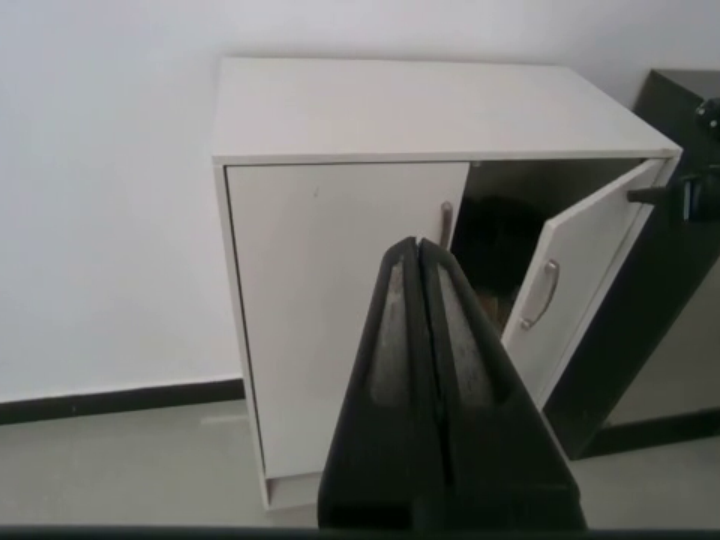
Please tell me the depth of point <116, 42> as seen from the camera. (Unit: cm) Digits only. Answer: 54.9
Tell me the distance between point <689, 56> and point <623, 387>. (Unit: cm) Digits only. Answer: 50.0
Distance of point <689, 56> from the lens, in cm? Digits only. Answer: 66.5
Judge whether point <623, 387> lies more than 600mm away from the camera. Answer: yes
